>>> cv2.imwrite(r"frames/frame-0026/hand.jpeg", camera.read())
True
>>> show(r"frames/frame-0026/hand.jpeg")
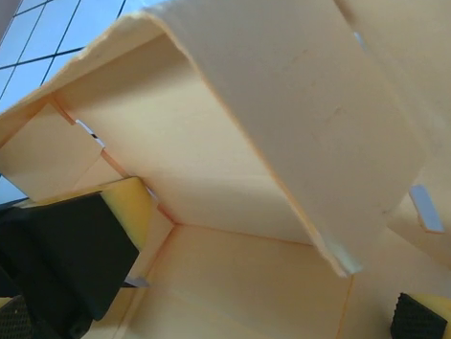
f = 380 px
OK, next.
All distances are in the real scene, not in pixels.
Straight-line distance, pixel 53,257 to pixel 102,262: 2 centimeters.
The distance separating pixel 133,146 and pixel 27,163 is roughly 5 centimeters.
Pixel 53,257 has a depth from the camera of 15 centimeters.
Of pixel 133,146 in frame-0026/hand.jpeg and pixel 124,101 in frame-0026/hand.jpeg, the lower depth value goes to pixel 124,101 in frame-0026/hand.jpeg.
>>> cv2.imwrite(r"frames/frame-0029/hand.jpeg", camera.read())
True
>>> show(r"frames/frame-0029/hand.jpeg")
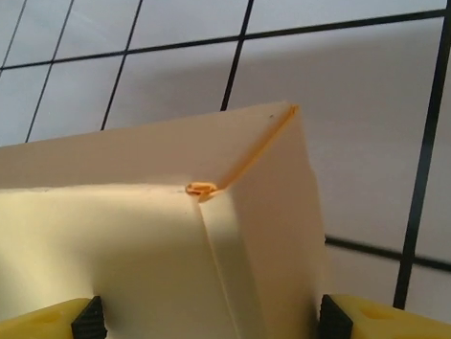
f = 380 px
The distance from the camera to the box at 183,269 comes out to 7 centimeters.
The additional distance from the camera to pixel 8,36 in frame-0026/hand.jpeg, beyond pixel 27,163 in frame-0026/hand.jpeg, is 38 centimeters.
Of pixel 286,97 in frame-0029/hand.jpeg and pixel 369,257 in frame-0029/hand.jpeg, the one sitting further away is pixel 286,97 in frame-0029/hand.jpeg.
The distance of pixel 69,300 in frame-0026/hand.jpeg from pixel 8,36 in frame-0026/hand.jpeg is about 53 centimeters.
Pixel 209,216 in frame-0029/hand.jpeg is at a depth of 6 centimeters.
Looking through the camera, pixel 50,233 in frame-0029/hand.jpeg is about 9 centimeters away.
